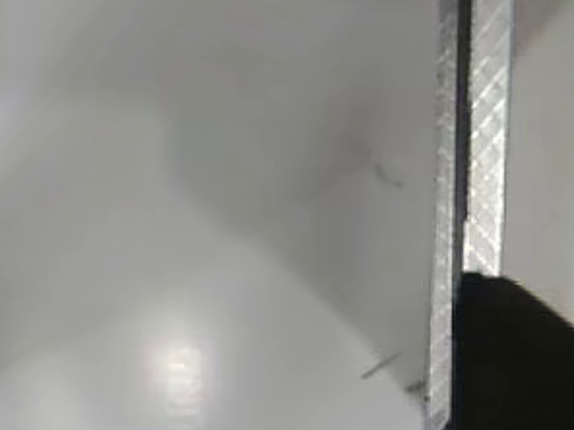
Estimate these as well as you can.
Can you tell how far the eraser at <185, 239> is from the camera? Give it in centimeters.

Roughly 12.0cm.

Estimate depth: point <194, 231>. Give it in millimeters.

Roughly 119mm.

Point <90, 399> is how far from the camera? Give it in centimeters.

Roughly 13.2cm.

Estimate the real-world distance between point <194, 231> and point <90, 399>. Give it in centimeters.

Roughly 3.1cm.

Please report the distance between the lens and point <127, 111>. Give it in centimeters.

Roughly 11.3cm.

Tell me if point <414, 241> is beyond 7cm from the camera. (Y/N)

Y.

